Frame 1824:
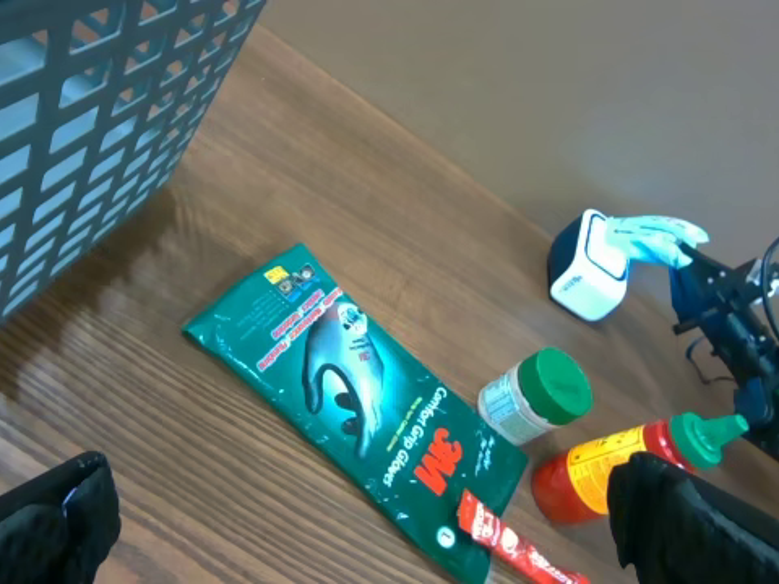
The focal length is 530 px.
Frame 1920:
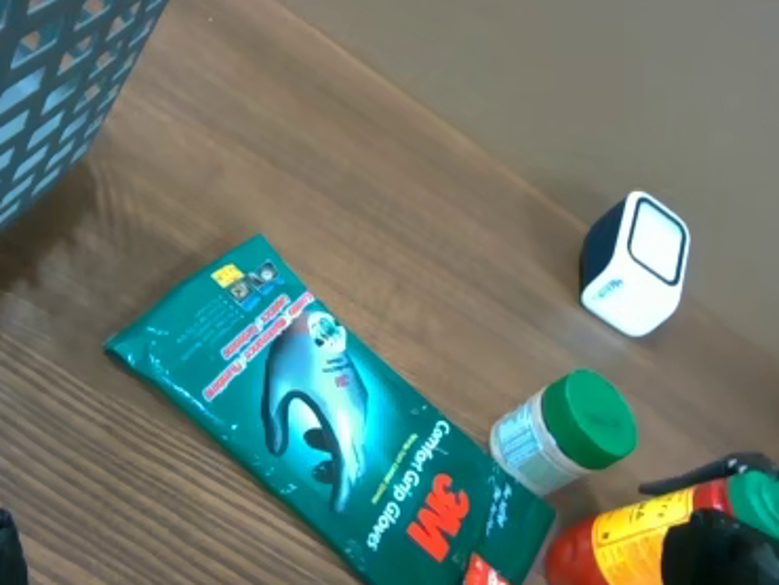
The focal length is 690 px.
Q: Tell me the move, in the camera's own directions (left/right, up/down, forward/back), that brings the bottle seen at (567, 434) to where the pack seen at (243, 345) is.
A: Left 8.1 inches, up 2.3 inches, back 1.2 inches.
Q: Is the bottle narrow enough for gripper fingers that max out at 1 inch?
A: Nope.
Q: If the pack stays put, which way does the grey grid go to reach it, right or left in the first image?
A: Right.
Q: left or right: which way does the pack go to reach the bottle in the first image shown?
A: Right.
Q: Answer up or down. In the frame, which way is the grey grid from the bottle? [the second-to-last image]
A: Up.
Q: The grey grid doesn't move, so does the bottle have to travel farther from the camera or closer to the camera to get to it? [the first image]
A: Closer.
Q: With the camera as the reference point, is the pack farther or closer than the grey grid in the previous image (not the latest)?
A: Farther.
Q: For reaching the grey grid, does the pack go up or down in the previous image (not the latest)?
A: Up.
